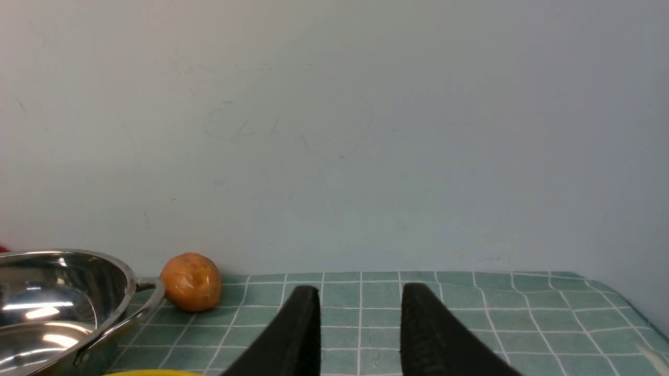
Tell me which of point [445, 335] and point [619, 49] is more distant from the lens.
Of point [445, 335] and point [619, 49], the one with the larger depth is point [619, 49].

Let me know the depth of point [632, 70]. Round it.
The distance from the camera to point [632, 70] comes out to 52 cm.

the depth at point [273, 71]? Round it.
Seen from the camera, point [273, 71] lies at a depth of 54 cm.

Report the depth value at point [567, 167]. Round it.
Seen from the camera, point [567, 167] lies at a depth of 56 cm.

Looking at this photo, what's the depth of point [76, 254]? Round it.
The distance from the camera to point [76, 254] comes out to 53 cm.

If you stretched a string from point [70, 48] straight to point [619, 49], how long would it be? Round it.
In the real scene, point [70, 48] and point [619, 49] are separated by 61 cm, point to point.

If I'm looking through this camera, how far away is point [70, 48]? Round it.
From the viewpoint of this photo, point [70, 48] is 54 cm away.

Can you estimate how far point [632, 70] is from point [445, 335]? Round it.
In the real scene, point [445, 335] and point [632, 70] are separated by 54 cm, point to point.

